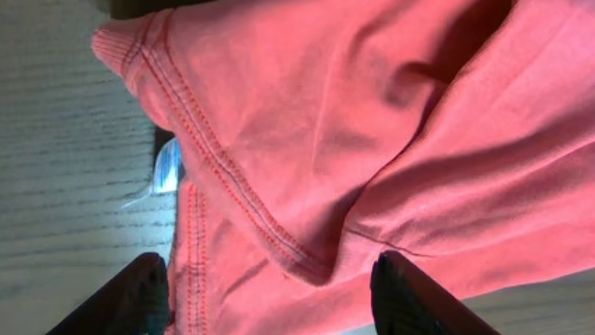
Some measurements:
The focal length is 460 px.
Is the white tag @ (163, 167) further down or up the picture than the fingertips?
up
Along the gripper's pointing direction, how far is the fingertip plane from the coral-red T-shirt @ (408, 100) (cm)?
11.0
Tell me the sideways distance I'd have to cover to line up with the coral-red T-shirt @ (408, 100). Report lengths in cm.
right by 6.1
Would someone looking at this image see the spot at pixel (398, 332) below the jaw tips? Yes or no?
yes
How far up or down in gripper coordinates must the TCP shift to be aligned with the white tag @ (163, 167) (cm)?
down by 3.7
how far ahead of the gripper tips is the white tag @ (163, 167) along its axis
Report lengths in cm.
9.9
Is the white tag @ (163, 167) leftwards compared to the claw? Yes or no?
yes
